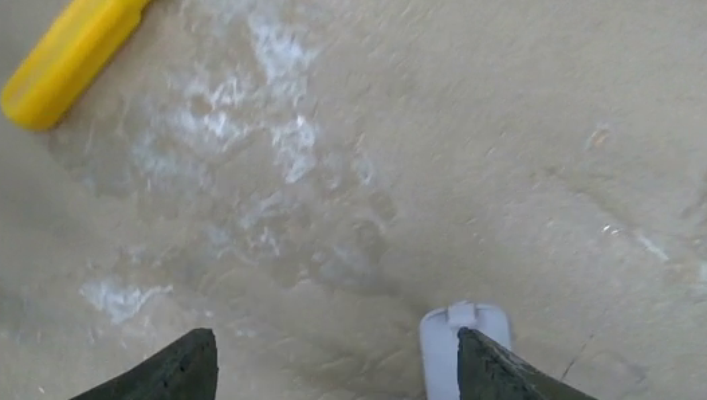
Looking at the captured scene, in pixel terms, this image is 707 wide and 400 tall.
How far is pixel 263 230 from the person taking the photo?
0.638 ft

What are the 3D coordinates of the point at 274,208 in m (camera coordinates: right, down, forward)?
(-0.026, 0.003, 0.194)

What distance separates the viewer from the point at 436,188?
18.7 cm

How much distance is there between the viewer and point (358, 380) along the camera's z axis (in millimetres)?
187

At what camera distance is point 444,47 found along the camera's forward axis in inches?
7.41

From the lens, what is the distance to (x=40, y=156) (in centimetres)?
20.8

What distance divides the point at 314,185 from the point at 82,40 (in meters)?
0.09

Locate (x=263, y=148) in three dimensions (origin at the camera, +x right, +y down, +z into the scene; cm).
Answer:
(-3.0, -1.7, 19.6)

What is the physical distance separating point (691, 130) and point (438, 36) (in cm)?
8.1

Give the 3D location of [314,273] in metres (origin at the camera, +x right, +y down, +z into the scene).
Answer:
(-0.013, 0.024, 0.191)

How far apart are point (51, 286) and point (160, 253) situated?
4.4 cm

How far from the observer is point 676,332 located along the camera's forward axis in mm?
174

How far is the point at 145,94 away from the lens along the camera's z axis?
20.3 cm

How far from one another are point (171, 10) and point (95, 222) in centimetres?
7.8

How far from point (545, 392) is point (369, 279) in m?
0.10

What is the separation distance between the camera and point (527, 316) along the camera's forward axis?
0.18 metres

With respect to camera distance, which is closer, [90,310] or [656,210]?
[656,210]

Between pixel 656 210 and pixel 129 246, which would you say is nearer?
pixel 656 210

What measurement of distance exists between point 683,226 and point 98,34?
0.19m

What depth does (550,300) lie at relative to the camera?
0.590ft

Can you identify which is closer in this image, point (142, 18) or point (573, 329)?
point (573, 329)
